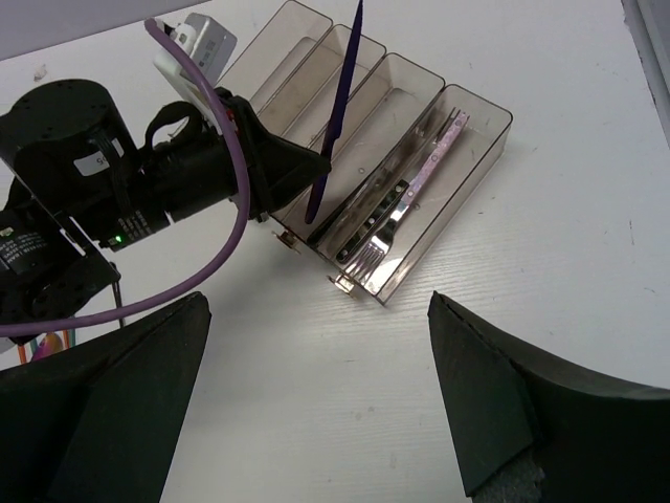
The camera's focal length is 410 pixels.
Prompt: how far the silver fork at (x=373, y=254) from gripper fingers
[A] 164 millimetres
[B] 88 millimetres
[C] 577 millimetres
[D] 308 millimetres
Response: [D] 308 millimetres

